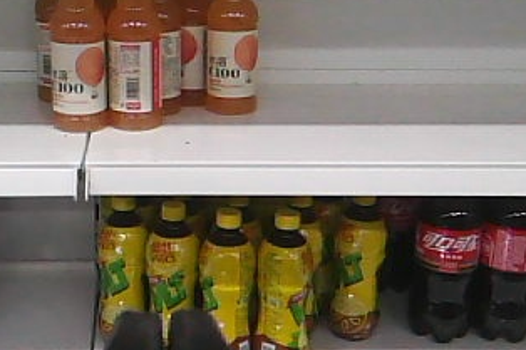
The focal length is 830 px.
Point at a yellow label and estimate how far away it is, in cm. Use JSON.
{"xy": [121, 245], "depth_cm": 102.1}
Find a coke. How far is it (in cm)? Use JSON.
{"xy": [448, 223], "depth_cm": 104.5}
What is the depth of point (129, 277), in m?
1.039
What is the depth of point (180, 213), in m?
0.993
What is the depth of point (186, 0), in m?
1.038
